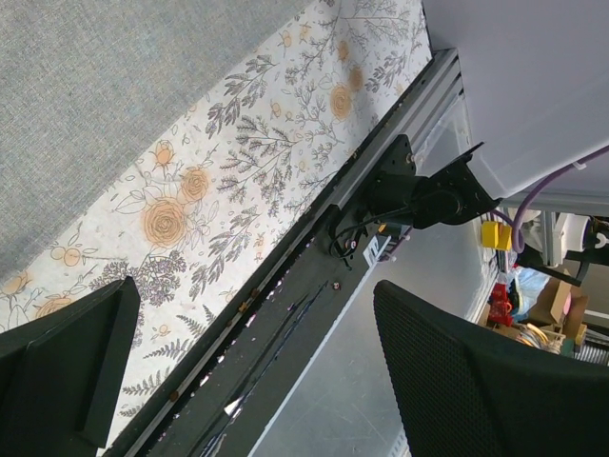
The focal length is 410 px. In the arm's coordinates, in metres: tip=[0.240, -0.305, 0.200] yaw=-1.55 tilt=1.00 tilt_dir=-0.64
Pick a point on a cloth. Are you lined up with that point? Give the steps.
Cloth: at (17, 94)
Going straight down, the gripper lands at: (67, 231)
Offset right in the picture ≈ -0.026 m
Offset up in the picture ≈ 0.088 m
Picture right, in the arm's axes = (cos(yaw), sin(yaw)) = (cos(-1.55), sin(-1.55)) = (0.021, -1.000)
Picture up, in the arm's axes = (-sin(yaw), cos(yaw)) = (1.000, 0.021)
Move = offset right × picture right + offset up × picture up = -0.026 × (0.021, -1.000) + 0.088 × (1.000, 0.021) = (0.087, 0.028) m
Target = tip + move = (0.240, -0.305) + (0.087, 0.028) = (0.327, -0.277) m
Length of the move = √(0.087² + 0.028²) = 0.091 m
Lined up (within 0.02 m)? 0.091 ≥ 0.02, so no
